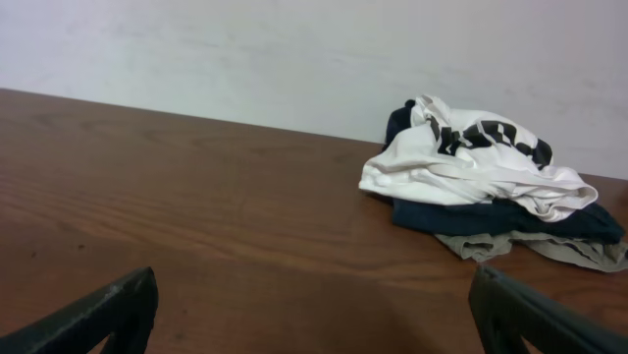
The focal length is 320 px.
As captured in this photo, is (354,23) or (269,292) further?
(354,23)

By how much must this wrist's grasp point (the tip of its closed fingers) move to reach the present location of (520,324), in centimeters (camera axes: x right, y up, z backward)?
(4.9, 0.0, 2.1)

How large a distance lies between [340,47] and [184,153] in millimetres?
315

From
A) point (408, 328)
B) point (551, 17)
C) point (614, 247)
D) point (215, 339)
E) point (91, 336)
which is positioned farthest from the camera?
point (551, 17)

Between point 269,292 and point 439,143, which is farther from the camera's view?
point 439,143

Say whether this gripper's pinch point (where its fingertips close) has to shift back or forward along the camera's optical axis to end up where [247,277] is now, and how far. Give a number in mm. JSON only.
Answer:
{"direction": "forward", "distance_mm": 214}

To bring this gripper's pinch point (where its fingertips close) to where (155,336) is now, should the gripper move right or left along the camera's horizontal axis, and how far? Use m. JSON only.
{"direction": "left", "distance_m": 0.122}

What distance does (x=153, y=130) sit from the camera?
0.563m

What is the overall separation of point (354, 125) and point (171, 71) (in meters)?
0.363

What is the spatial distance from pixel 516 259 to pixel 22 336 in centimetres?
43.9

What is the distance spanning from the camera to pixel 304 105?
0.602 meters

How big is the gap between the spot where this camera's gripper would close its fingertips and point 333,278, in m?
0.236

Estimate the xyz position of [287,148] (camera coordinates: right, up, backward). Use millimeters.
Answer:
(-40, 47, -559)

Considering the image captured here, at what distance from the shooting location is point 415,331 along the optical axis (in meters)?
0.278

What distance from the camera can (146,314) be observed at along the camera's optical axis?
9.1 cm

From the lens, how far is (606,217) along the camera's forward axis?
0.365 m

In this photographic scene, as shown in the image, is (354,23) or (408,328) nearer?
(408,328)

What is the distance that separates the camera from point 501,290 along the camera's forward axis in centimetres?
8.0

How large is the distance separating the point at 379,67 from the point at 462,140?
199 millimetres

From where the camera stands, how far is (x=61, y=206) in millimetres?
366

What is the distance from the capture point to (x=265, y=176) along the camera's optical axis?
1.555 ft

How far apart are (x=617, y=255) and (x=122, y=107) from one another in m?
0.812

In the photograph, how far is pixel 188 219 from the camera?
14.66 inches

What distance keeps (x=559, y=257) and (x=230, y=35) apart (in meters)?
0.582

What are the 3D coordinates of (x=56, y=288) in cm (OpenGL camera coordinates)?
(-22.2, -9.8, -27.5)

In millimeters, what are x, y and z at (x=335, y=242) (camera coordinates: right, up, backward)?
(28, -76, -366)

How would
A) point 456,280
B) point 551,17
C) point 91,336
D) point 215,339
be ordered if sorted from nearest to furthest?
1. point 91,336
2. point 215,339
3. point 456,280
4. point 551,17
